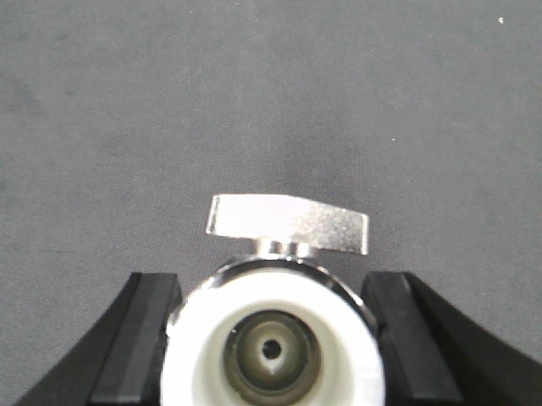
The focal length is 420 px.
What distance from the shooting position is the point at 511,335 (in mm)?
402

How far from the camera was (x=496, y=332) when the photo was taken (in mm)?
402

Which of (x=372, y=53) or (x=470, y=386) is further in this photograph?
(x=372, y=53)

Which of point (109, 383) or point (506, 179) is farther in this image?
point (506, 179)

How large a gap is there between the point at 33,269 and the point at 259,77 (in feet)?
1.11

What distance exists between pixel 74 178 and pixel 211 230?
1.311 ft

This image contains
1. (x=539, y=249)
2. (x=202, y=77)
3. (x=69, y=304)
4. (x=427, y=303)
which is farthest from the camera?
(x=202, y=77)

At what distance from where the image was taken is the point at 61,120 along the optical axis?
0.51 m

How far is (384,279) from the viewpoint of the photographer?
10.9cm

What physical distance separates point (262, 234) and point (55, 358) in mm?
354

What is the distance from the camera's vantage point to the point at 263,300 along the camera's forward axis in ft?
0.32

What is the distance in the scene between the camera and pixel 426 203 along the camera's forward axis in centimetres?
46.2

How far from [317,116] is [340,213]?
402 mm

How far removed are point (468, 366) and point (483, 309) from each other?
386mm

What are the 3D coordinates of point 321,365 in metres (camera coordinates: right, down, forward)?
(0.013, 0.044, 0.104)

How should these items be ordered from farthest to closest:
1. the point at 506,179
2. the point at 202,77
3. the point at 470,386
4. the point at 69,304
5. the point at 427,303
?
the point at 202,77 → the point at 506,179 → the point at 69,304 → the point at 427,303 → the point at 470,386

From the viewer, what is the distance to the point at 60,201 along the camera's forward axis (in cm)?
45.4

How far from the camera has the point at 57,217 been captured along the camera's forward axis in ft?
1.46

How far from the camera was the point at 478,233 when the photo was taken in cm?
44.8

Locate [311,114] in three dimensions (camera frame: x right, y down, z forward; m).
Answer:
(0.051, -0.092, 0.514)

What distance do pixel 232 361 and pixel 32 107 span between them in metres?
0.51

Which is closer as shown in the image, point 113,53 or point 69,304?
point 69,304

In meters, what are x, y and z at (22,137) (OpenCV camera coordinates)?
(-0.289, -0.060, 0.493)
